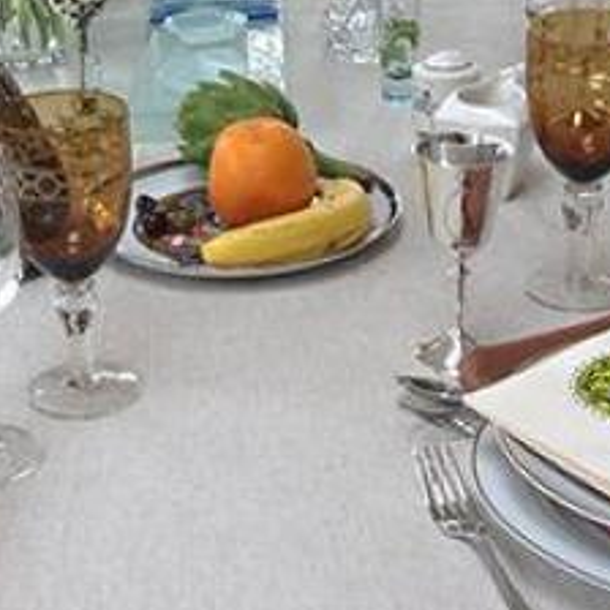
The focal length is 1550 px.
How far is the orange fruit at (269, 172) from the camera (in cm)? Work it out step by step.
Opposite edges: (207, 175), (318, 175)
True size ≈ 8.0 cm
Apparent size = 318 - 207 = 111 px
Depth = focal length · true size / apparent size = 1550 · 8.0 / 111 = 111.7 cm
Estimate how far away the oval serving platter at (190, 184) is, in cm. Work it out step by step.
Opposite edges: (130, 216), (400, 227)
True size ≈ 20.0 cm
Apparent size = √((400 - 130)² + (227 - 216)²) = 270 px
Depth = focal length · true size / apparent size = 1550 · 20.0 / 270 = 114.8 cm
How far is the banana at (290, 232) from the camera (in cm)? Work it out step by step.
Opposite edges: (204, 264), (359, 183)
True size ≈ 12.4 cm
Apparent size = √((359 - 204)² + (264 - 183)²) = 175 px
Depth = focal length · true size / apparent size = 1550 · 12.4 / 175 = 109.8 cm
